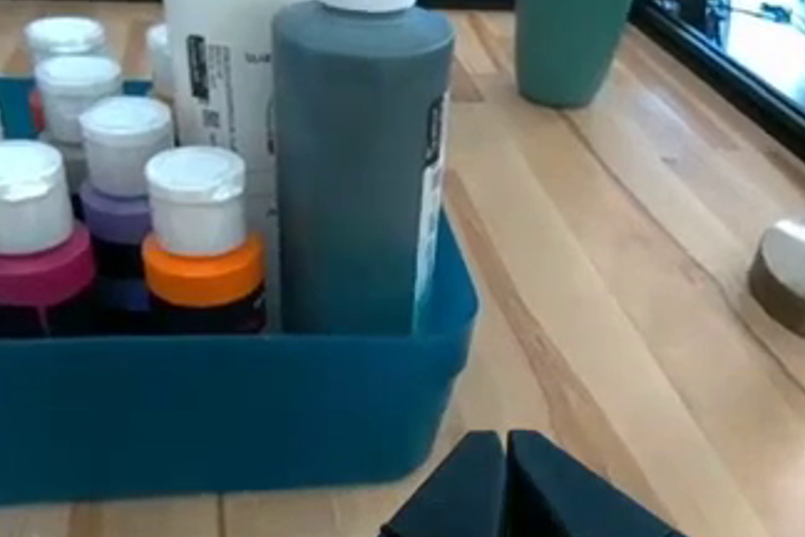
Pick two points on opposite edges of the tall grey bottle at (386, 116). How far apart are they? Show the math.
Actual size ≈ 4.6 cm
Endpoints: (277, 116), (445, 116)
Size in the image = 445 - 277 = 168 px
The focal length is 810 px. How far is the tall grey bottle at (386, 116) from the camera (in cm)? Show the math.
Depth = focal length * actual size / size in the image = 810 * 4.6 / 168 = 22.2 cm
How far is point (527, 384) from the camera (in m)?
0.316
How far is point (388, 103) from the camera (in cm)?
21.1
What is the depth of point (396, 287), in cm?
24.7
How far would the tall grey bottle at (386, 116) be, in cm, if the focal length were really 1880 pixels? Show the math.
Depth = focal length * actual size / size in the image = 1880 * 4.6 / 168 = 51.5 cm
